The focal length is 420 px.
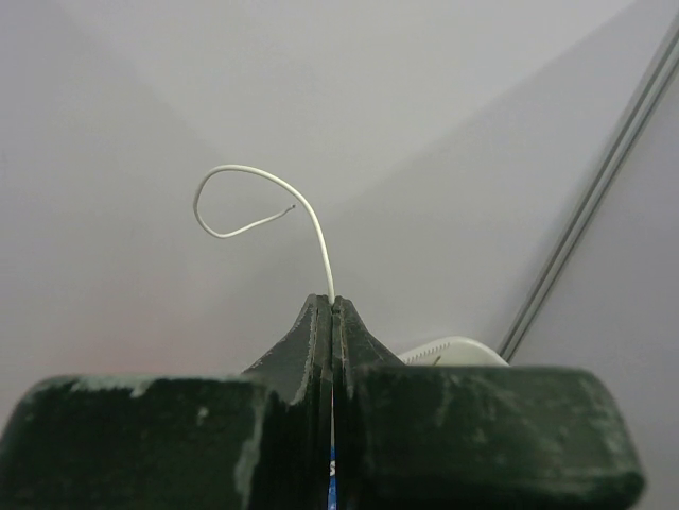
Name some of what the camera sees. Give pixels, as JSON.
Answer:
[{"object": "thin white cable", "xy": [248, 169]}]

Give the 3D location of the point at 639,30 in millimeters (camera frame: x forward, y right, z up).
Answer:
(665, 482, 366)

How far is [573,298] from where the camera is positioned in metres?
0.866

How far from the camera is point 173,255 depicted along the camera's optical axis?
593mm

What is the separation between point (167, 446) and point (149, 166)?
1.815 ft

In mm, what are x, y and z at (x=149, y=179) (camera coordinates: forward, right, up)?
(527, -244, 99)

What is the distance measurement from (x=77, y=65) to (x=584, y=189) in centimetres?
85.4

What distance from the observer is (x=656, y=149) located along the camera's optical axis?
2.365ft

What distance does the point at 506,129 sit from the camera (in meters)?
0.679

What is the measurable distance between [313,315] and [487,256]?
2.506 ft

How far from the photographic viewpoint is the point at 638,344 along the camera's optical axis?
746 millimetres

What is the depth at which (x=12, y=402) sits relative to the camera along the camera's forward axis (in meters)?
0.628

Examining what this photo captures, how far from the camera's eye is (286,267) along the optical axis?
0.672 metres

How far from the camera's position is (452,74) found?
0.595 meters

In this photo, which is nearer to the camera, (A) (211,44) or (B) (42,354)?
(A) (211,44)

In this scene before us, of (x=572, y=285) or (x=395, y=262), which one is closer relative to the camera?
(x=395, y=262)

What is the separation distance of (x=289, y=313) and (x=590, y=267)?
60.5cm

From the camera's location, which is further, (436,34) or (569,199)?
(569,199)
